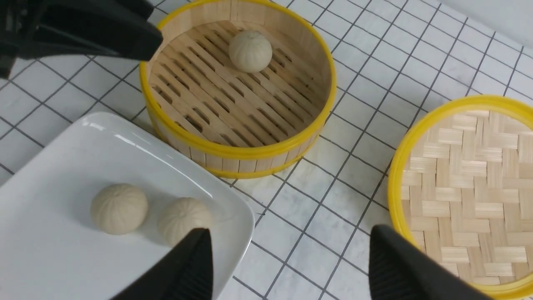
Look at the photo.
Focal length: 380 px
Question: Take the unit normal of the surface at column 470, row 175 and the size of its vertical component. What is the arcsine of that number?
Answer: 66°

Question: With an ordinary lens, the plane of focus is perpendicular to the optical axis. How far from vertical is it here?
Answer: 62°

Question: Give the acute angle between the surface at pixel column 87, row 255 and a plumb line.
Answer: 89°

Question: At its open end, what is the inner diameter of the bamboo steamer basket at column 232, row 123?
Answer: 202 millimeters

